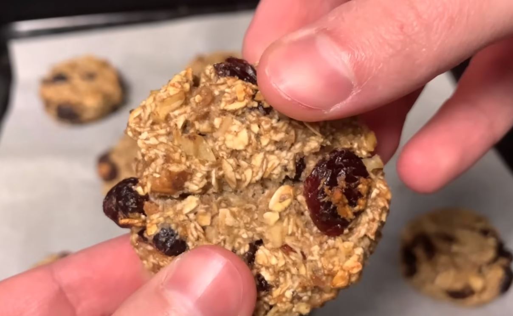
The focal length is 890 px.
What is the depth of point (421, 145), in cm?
21.2
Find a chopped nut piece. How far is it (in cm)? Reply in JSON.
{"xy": [169, 182], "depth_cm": 16.5}
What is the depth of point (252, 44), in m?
0.215
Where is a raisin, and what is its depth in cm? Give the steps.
Pixel: (336, 191)
Edge pixels: (325, 233), (347, 150)
Size in the image = sqrt((347 - 325)^2 + (233 - 150)^2) = 86 px
Real size: about 1.6 cm
Depth = focal length * real size / size in the image = 890 * 1.6 / 86 = 16.6 cm
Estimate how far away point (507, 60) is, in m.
0.219
